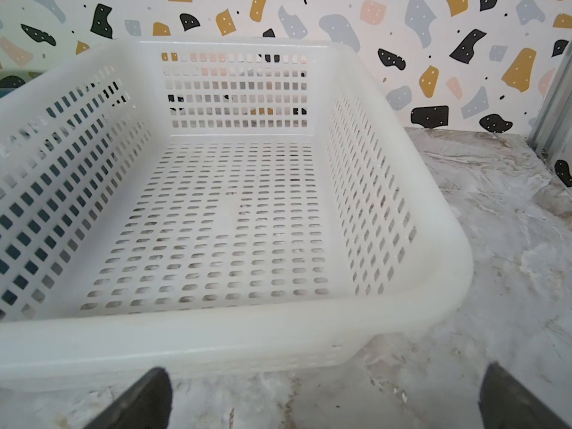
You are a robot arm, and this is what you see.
lateral move to align with the white basket seen at (174, 343): left: 4.9 centimetres
remaining stroke from fingertips to the white basket seen at (174, 343): 0.9 centimetres
